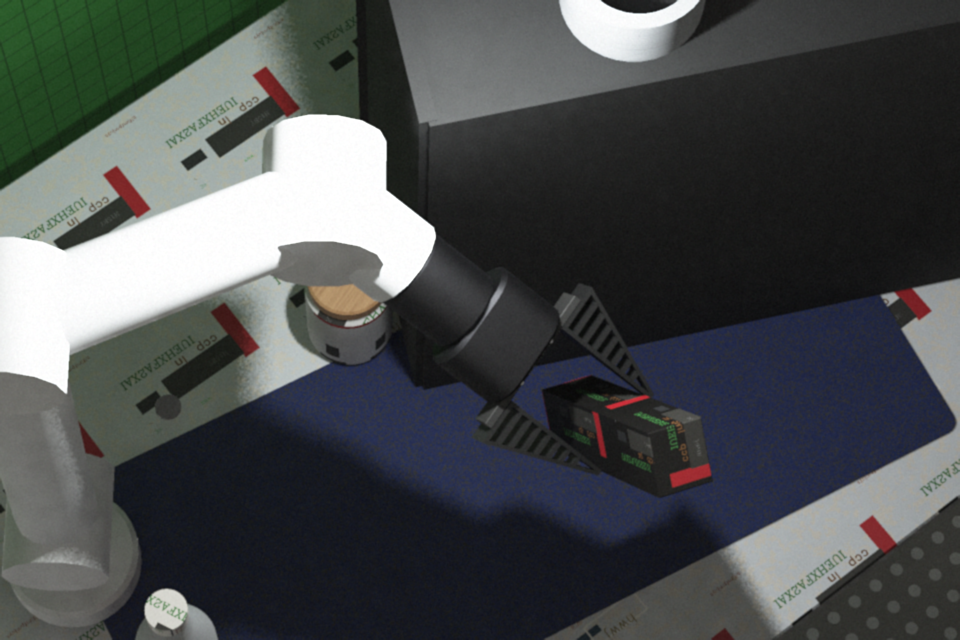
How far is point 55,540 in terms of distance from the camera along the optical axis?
79.37 inches

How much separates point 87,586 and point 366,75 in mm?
442

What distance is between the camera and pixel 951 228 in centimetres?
217.6

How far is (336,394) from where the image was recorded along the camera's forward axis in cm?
224.2

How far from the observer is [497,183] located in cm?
188.4

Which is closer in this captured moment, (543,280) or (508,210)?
(508,210)

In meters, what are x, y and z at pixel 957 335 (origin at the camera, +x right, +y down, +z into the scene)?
(0.395, 0.013, 2.277)

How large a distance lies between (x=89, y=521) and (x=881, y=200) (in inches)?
25.21

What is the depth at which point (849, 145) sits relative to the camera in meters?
1.97

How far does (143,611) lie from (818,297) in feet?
1.98

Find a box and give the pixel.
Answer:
[630, 435]

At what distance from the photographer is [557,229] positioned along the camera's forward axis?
1.99 m

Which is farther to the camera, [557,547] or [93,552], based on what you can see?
[557,547]

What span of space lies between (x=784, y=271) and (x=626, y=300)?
0.13 meters

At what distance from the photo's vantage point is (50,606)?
213.6cm

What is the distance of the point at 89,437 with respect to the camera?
2.23m

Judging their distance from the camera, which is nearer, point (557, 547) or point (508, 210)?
point (508, 210)

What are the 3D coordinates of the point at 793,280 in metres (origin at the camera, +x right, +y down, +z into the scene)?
(0.251, -0.032, 2.204)
